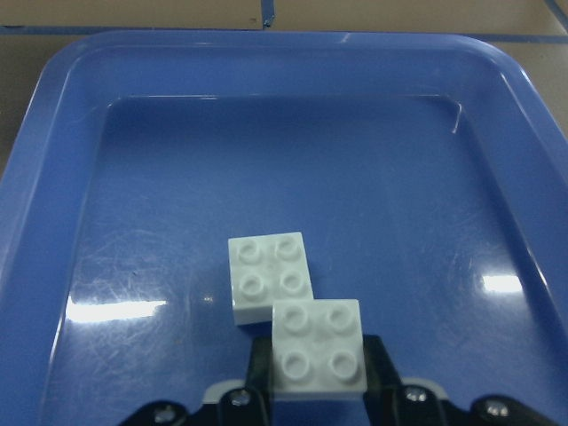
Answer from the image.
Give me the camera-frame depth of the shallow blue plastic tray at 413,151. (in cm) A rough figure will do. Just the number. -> 24
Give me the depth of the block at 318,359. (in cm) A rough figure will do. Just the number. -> 14
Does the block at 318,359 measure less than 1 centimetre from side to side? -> No
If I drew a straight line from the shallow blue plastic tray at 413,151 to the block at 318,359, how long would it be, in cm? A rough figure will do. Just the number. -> 14
